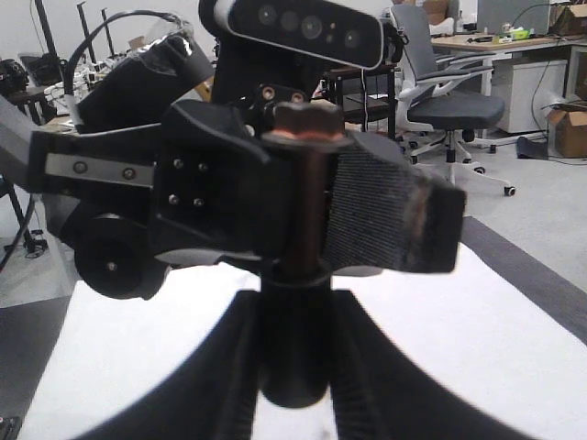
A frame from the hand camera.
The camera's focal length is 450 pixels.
Prompt: Depth of the black sleeve at pixel (293, 352) from the viewer in metres? Number only.
Response: 0.10

Prompt: Could you estimate how far the point at (485, 204) is from the camera in metres? Number only.
Response: 2.48

Prompt: Distance of the point at (552, 240) from the lens in metres? Number only.
Response: 2.06

Prompt: whether the point at (396, 303) is farther from the viewer than the point at (365, 329)
Response: Yes

Prompt: Between the point at (570, 66) and the point at (428, 76), which is further from where the shot was taken?
Response: point at (570, 66)

